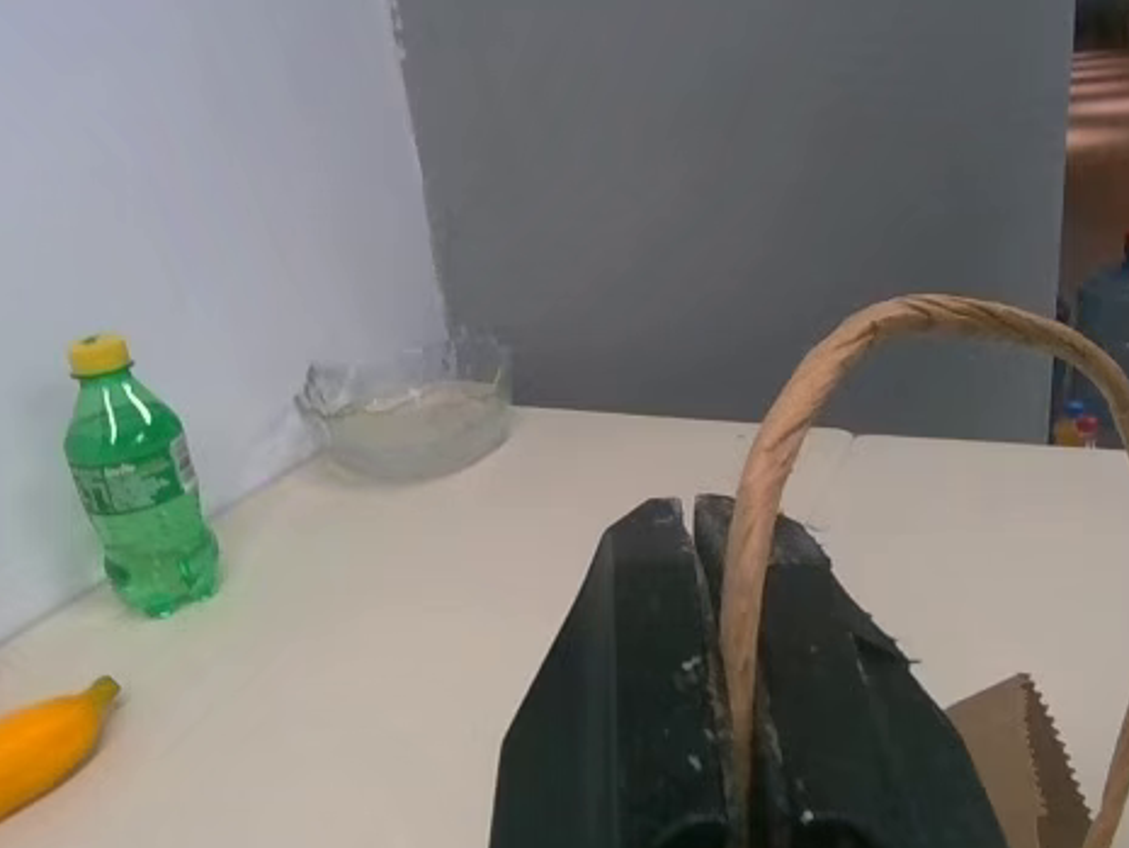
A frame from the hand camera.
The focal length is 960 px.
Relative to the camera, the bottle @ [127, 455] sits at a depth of 51.2cm.
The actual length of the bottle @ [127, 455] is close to 16.2cm.
